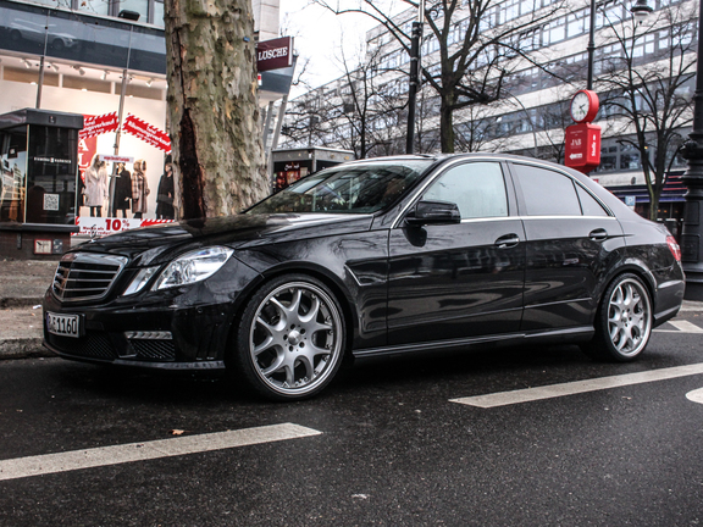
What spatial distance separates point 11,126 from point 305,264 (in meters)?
9.51

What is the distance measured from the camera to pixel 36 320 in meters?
6.37

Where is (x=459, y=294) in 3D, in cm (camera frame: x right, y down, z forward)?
(69, 20, 484)

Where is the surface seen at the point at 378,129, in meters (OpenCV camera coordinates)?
(1.54, -7.49, 42.77)

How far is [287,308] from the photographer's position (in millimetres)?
4175

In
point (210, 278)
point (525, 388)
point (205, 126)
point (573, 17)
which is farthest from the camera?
point (573, 17)

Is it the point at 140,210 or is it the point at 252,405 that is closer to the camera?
the point at 252,405

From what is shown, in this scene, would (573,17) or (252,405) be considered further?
(573,17)

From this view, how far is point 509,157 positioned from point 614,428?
7.51ft

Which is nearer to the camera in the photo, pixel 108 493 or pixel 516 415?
pixel 108 493

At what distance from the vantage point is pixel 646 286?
6.08 metres

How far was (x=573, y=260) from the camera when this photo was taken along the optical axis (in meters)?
5.53

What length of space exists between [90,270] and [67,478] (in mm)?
1614

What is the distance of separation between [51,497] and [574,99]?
15485 mm

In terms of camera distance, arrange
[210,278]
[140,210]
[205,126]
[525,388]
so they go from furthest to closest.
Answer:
1. [140,210]
2. [205,126]
3. [525,388]
4. [210,278]

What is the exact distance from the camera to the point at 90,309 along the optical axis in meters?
4.08

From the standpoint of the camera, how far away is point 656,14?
42210 millimetres

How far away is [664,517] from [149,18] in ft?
66.7

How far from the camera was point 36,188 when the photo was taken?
38.8 ft

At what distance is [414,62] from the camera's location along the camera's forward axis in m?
16.1

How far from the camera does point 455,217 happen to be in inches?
186

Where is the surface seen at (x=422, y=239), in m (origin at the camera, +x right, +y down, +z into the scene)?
(0.44, -0.15, 4.71)

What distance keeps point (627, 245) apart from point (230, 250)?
3372mm
